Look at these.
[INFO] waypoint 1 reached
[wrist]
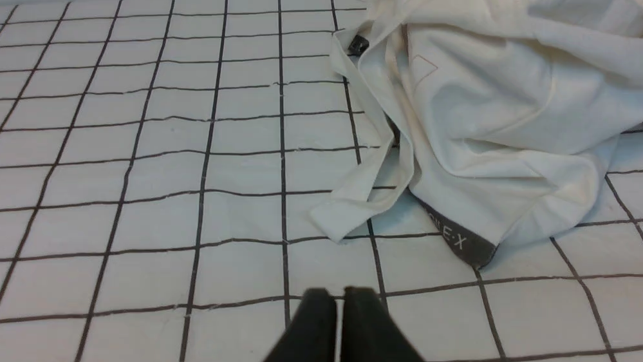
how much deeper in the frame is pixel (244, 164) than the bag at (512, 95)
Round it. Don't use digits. Five centimetres
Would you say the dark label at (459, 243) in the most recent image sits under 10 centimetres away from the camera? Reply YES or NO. NO
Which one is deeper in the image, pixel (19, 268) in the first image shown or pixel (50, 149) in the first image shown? Pixel (50, 149) in the first image shown
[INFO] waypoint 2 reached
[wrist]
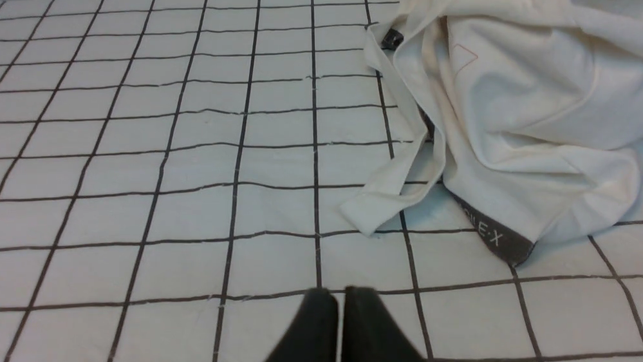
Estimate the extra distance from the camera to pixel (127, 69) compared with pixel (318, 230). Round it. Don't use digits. Thirteen centimetres
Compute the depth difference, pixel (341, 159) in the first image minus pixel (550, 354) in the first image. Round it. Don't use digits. Ten centimetres
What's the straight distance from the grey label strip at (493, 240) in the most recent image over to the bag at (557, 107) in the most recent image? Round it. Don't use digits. Eight centimetres
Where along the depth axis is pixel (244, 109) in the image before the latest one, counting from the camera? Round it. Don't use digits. Forty-one centimetres
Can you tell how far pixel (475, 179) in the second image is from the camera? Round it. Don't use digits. Thirty-one centimetres
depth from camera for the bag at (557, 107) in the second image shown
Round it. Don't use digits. Thirty-one centimetres
